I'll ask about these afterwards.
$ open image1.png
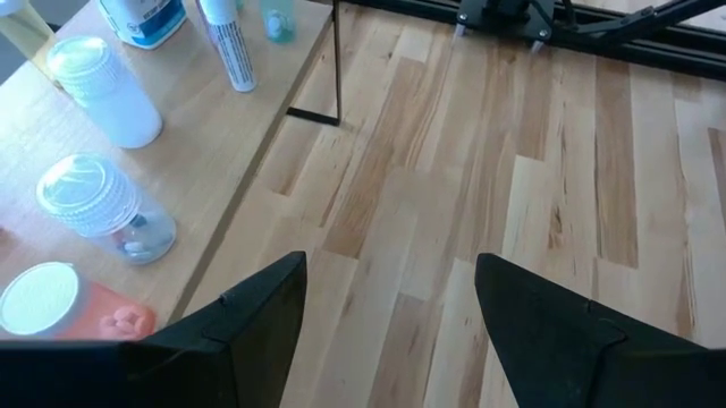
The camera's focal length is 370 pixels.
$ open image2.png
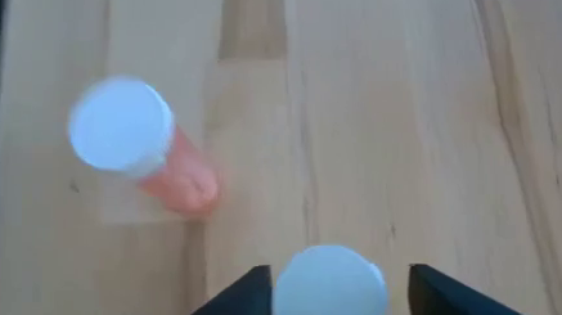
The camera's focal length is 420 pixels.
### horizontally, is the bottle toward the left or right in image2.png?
left

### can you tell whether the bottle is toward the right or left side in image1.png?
left

